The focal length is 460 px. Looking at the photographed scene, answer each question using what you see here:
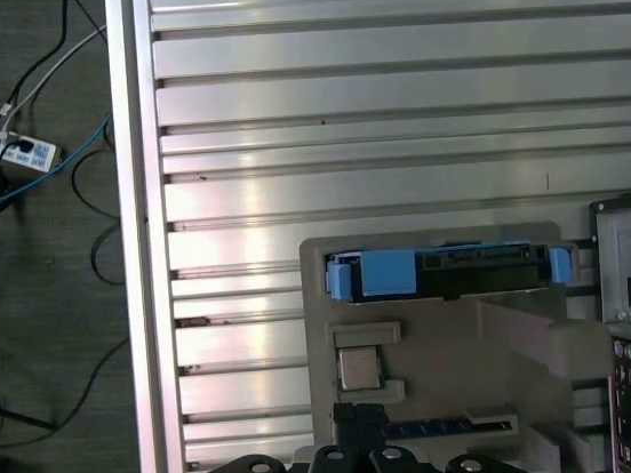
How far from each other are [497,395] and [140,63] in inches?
15.97

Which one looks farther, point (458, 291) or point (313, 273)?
point (313, 273)

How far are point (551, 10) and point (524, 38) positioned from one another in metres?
0.035

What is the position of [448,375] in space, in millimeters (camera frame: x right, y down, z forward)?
(109, 114, 366)

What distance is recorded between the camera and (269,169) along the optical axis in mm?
384

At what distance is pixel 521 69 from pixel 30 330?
130.3 cm

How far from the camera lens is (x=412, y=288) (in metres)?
0.216

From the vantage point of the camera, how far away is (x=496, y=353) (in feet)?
1.206

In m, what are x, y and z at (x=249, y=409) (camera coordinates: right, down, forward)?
(-0.054, 0.144, 0.374)

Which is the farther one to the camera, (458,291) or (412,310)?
(412,310)

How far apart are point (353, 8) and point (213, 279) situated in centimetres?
25.7

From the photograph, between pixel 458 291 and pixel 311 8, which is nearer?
pixel 458 291

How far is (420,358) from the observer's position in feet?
1.199

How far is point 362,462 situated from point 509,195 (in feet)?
1.037

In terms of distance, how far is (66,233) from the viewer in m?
1.220

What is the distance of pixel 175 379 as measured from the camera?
0.373m

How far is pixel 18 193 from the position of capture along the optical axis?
1218mm

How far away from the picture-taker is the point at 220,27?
1.268ft

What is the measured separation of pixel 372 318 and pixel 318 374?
63 mm

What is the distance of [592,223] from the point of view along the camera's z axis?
0.376 m

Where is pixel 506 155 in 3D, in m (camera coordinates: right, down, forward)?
(0.163, -0.069, 0.383)
